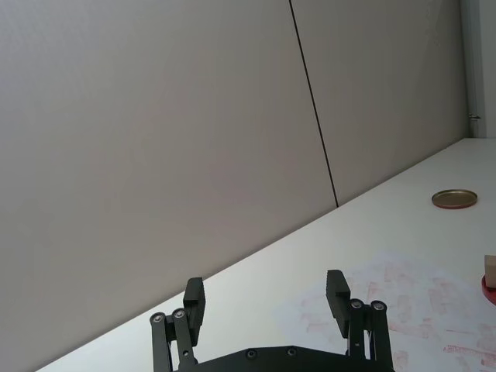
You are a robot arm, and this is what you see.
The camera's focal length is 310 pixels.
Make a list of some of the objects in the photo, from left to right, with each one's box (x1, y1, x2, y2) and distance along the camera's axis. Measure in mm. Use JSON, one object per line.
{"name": "gold jar lid", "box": [432, 189, 477, 209], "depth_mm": 515}
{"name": "wooden block", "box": [484, 255, 496, 288], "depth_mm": 333}

